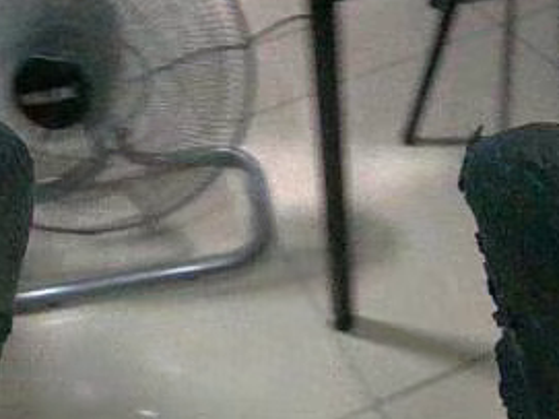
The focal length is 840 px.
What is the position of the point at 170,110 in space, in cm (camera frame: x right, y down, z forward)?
(-13.3, -12.0, 101.5)

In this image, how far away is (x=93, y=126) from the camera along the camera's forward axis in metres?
0.949

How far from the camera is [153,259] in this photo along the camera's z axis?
113.6 cm

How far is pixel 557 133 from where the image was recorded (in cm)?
9.0

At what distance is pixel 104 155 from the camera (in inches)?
39.96

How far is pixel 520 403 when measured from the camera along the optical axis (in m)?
0.094

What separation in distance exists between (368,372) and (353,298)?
3.97 inches

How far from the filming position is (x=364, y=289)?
1.054 meters

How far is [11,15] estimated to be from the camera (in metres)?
0.911

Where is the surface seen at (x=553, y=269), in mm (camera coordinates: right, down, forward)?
(25, 5, 82)

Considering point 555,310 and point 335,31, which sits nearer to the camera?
point 555,310

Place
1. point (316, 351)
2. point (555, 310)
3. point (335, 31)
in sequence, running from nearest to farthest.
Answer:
1. point (555, 310)
2. point (335, 31)
3. point (316, 351)

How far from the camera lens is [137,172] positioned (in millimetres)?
1098

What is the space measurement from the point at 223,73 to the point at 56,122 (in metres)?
0.200

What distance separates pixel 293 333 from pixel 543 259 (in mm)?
953

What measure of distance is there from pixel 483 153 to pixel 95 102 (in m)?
0.861

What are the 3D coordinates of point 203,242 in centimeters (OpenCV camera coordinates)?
(-10.4, 4.3, 114.1)

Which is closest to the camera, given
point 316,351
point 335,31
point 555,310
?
point 555,310

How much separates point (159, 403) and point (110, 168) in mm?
285

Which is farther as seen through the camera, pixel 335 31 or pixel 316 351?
pixel 316 351

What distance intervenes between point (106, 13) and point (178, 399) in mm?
445

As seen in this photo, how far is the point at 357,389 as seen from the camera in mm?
971
